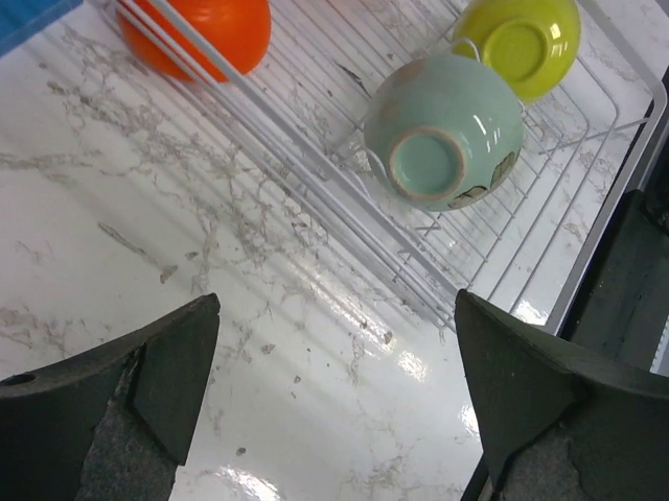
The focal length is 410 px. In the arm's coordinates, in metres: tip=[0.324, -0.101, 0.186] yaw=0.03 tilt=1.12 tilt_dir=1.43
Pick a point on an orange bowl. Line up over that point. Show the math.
Orange bowl: at (235, 26)
Where the gripper would land: (262, 322)
Offset right in the picture: about -0.036 m
Offset up in the picture: about 0.200 m
Picture right, in the arm's axes = (cos(yaw), sin(yaw)) = (cos(0.03), sin(0.03)) = (1.000, 0.030)
Picture up, in the arm's axes = (-sin(yaw), cos(yaw)) = (-0.030, 1.000)
Move = offset right * picture right + offset up * picture up = -0.036 * (1.000, 0.030) + 0.200 * (-0.030, 1.000) = (-0.042, 0.199) m
Goal = tip + move = (0.324, -0.101) + (-0.042, 0.199) = (0.282, 0.098) m
Length of the move = sqrt((-0.042)^2 + 0.199^2) = 0.203 m
Lined up before the move (within 0.02 m)? 0.203 >= 0.02, so no
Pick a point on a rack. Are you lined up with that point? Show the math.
Rack: at (349, 62)
Where the gripper would land: (262, 322)
Offset right in the picture: about 0.072 m
Offset up in the picture: about 0.244 m
Picture right, in the arm's axes = (cos(yaw), sin(yaw)) = (cos(0.03), sin(0.03)) = (1.000, 0.030)
Picture up, in the arm's axes = (-sin(yaw), cos(yaw)) = (-0.030, 1.000)
Move = offset right * picture right + offset up * picture up = 0.072 * (1.000, 0.030) + 0.244 * (-0.030, 1.000) = (0.065, 0.246) m
Goal = tip + move = (0.324, -0.101) + (0.065, 0.246) = (0.389, 0.145) m
Length of the move = sqrt(0.065^2 + 0.246^2) = 0.254 m
Lined up (within 0.02 m)? 0.254 >= 0.02, so no
